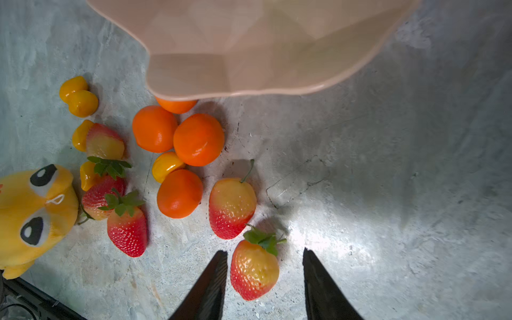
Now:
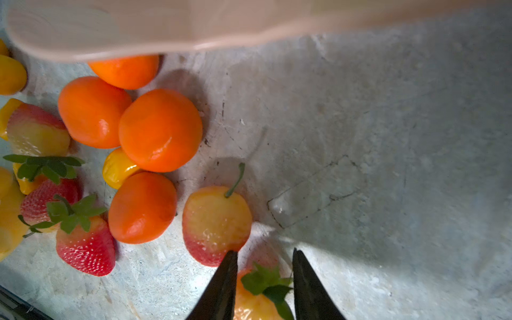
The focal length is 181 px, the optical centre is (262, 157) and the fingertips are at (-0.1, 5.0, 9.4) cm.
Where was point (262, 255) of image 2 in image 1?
[262, 230]
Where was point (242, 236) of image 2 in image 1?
[249, 209]
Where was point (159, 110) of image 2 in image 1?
[200, 125]
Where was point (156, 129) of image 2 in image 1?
[198, 137]
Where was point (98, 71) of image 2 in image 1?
[161, 102]
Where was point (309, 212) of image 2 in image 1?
[294, 195]
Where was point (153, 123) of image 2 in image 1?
[196, 133]
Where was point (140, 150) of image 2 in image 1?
[187, 149]
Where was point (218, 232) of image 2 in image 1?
[234, 204]
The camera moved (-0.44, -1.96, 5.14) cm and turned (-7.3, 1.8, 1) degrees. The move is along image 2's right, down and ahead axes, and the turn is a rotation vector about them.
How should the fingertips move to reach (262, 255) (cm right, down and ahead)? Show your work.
In image 1: (262, 230)
Lens distortion: small
Without the rotation = (262, 230) rotated by (7.3, -1.8, -1) degrees = (257, 204)
Parallax in y = 204 − 255 = -51 px
Pixels from centre = 204 − 157 = 47 px
Depth = (focal length × move down − pixels from centre × move ahead) ÷ parallax = (181 × (-1.96) − 47 × 5.14) ÷ (-51) = (-354.76 − 241.58) ÷ (-51) = -596.34 ÷ (-51) = 11.7 cm
Right of the camera ≈ -0.1 cm
Down from the camera ≈ 5.9 cm
From the fingertips = (right, down, depth) − fingertips = (-0.1, 5.9, 11.7) − (-0.1, 5.0, 9.4) = (0.0, 0.9, 2.3) cm
Between the fingers? no
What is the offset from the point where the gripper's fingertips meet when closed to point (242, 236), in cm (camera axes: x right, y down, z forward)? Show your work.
In image 1: (249, 209)
Lens distortion: small
Without the rotation = (249, 209) rotated by (7.3, -1.8, -1) degrees = (244, 185)
Parallax in y = 185 − 236 = -51 px
Pixels from centre = 185 − 157 = 28 px
Depth = (focal length × move down − pixels from centre × move ahead) ÷ parallax = (181 × (-1.96) − 28 × 5.14) ÷ (-51) = (-354.76 − 143.92) ÷ (-51) = -498.68 ÷ (-51) = 9.8 cm
Right of the camera ≈ -1.1 cm
Down from the camera ≈ 4.0 cm
From the fingertips = (right, down, depth) − fingertips = (-1.1, 4.0, 9.8) − (-0.1, 5.0, 9.4) = (-1.0, -1.0, 0.4) cm
Between the fingers? maybe
